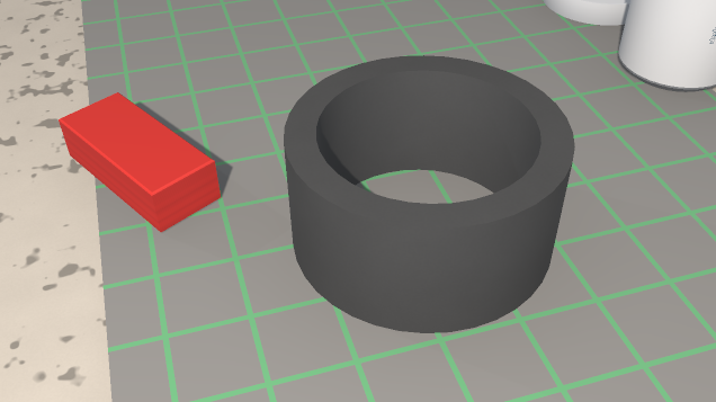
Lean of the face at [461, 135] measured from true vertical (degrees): 0
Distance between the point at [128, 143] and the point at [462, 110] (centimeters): 13
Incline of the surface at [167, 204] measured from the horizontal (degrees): 90
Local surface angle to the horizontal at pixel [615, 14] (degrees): 79
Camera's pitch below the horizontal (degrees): 41
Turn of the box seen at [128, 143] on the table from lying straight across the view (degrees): 45
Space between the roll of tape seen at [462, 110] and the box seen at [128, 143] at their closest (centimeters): 3
